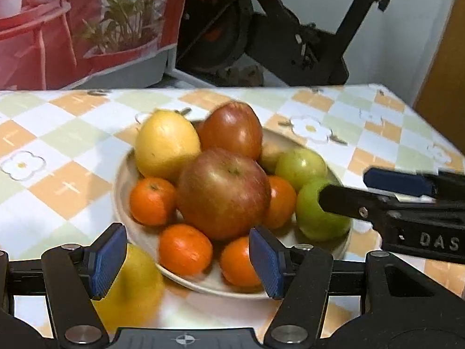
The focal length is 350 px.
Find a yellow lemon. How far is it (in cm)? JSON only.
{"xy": [168, 143], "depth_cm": 27.5}
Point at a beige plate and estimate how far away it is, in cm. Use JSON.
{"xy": [127, 178], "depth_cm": 28.5}
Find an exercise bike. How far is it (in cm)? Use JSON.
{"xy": [220, 27], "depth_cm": 129.0}
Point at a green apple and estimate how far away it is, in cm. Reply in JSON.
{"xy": [319, 226], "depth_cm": 24.2}
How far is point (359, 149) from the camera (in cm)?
38.5
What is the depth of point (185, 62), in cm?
146.0
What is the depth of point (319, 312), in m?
0.066
